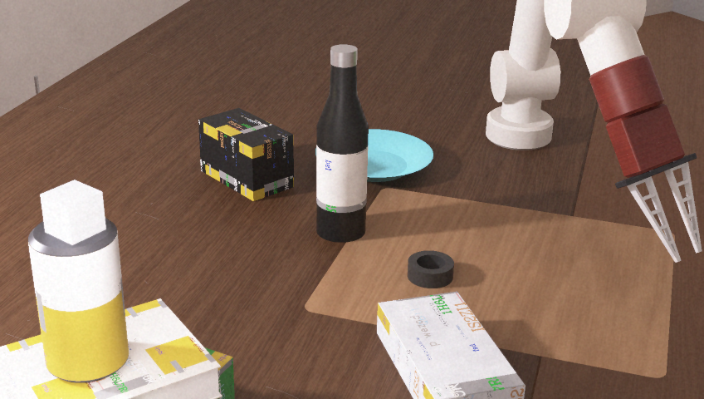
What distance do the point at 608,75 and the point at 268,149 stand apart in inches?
18.04

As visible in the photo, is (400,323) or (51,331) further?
(400,323)

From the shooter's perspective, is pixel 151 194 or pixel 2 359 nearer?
pixel 2 359

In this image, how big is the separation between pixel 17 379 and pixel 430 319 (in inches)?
15.56

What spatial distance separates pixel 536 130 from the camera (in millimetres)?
1457

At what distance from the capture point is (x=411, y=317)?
100.6cm

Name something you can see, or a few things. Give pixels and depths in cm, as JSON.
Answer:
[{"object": "can", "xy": [80, 304], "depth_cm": 77.0}, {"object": "cube", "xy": [73, 212], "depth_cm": 74.7}]

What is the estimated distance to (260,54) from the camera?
1.828 meters

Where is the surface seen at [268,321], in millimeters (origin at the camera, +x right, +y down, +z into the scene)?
(-87, 127, 1064)

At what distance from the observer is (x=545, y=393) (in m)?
2.220

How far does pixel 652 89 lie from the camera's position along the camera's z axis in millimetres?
1019

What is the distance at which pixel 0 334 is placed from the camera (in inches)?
40.66

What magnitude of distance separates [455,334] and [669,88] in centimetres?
322.1

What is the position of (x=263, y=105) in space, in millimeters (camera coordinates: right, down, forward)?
(-139, -147, 1606)

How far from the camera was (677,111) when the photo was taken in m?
3.729

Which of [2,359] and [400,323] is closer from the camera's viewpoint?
[2,359]

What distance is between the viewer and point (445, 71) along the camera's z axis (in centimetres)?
176.9

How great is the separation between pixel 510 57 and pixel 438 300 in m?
0.517
